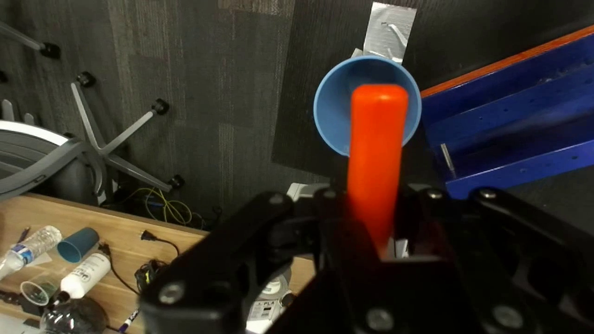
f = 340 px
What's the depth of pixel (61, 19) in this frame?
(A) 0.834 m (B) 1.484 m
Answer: B
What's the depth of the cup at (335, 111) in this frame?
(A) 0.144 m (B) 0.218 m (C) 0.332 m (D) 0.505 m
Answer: C
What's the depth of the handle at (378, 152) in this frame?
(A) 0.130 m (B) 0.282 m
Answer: A
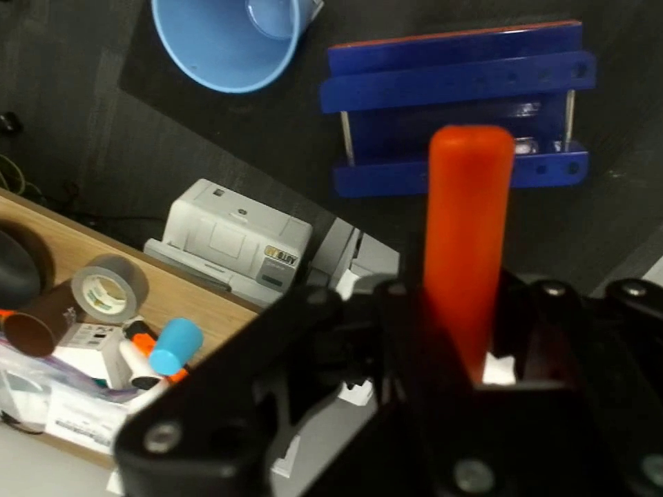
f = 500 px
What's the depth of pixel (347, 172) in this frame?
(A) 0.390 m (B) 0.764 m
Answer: A
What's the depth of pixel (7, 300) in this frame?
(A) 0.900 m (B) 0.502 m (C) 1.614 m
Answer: A
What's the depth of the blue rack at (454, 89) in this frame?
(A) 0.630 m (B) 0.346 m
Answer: B
